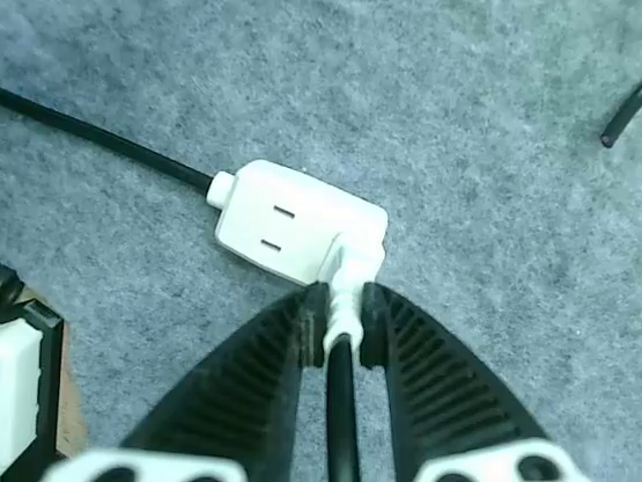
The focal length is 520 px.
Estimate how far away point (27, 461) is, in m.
0.197
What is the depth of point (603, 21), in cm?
16.1
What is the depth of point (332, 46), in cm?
16.3
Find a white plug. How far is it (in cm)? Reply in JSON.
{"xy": [281, 220], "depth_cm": 15.9}
